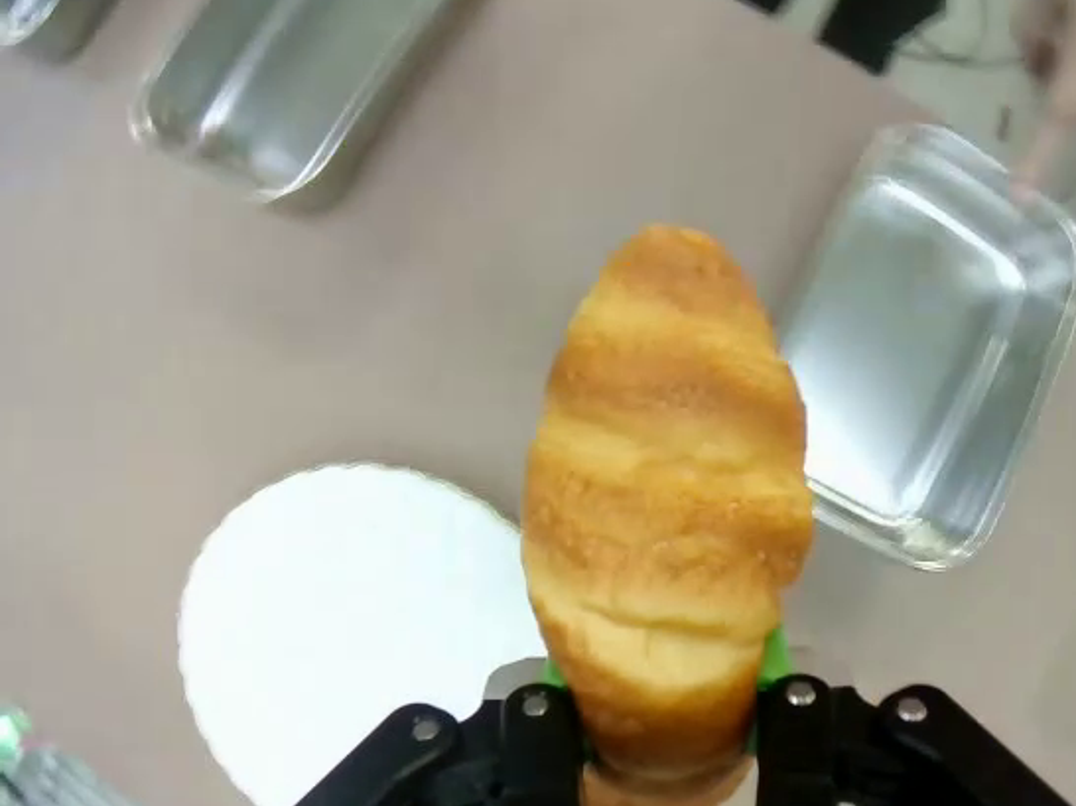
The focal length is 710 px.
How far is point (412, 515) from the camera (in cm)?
32.3
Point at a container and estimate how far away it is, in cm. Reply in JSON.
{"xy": [931, 320], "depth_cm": 34.2}
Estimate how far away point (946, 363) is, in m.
0.34
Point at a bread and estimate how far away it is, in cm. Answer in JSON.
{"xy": [667, 497], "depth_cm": 10.3}
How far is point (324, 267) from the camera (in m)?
0.33
